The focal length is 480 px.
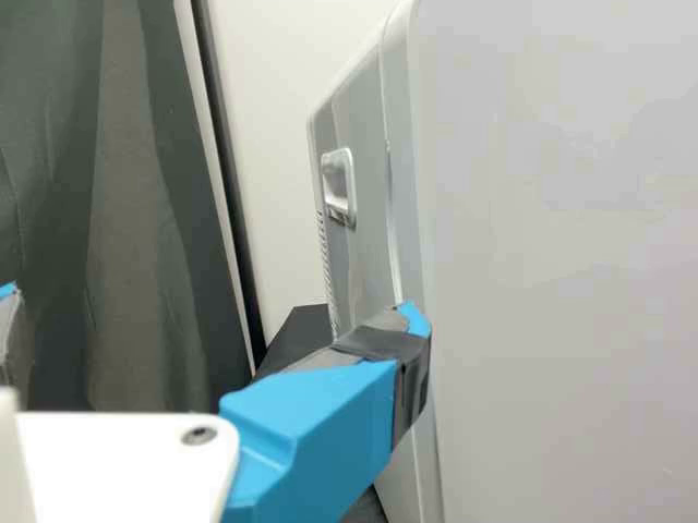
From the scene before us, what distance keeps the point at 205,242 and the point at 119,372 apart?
40.6 cm

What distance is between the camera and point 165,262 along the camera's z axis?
132.5 cm

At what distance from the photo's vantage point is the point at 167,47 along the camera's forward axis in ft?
4.403

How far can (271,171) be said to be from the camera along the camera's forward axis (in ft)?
4.841

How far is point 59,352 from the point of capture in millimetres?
1172

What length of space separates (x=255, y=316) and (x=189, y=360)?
0.269 metres

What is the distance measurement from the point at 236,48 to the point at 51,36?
46.3cm

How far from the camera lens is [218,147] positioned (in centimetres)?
147.0

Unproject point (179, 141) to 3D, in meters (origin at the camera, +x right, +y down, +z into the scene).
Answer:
(-0.463, -0.339, 1.361)

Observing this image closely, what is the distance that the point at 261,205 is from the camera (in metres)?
1.498

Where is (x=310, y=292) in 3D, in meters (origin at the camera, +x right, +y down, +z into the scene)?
(-0.115, 0.093, 1.543)

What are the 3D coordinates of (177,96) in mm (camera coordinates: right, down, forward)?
(-468, -462, 1361)

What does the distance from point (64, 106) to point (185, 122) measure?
293 millimetres

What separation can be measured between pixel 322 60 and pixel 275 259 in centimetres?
60.4

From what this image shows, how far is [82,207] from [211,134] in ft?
1.406

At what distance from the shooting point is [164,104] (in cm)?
133.6

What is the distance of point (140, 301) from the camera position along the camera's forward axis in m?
1.284

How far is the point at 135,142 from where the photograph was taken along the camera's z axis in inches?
50.68
